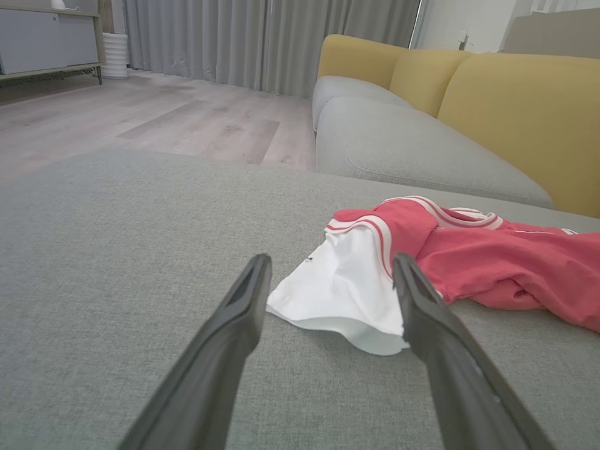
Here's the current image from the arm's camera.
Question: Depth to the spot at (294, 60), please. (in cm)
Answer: 348.1 centimeters

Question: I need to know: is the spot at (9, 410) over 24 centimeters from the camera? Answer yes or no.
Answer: No

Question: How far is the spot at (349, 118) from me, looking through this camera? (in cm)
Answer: 105.8 centimeters

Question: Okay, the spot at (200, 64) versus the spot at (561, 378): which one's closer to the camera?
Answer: The spot at (561, 378)

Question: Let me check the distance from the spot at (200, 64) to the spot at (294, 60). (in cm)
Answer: 103.9 centimeters

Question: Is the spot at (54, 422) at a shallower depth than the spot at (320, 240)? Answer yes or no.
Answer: Yes

